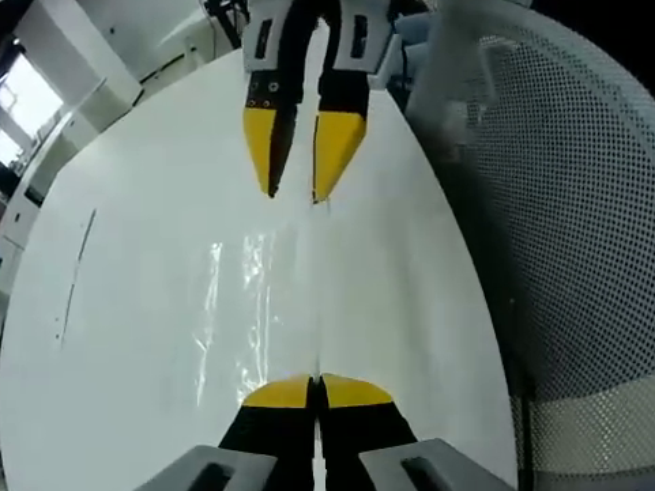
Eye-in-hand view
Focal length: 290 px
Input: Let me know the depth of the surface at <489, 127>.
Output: 201 mm.
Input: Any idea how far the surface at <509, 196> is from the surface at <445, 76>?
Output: 134 mm.
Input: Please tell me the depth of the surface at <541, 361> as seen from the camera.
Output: 169 mm.
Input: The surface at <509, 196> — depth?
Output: 199 mm.
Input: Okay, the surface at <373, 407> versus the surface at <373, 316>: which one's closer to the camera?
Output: The surface at <373, 407>.
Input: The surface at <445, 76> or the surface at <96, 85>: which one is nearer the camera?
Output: The surface at <445, 76>.
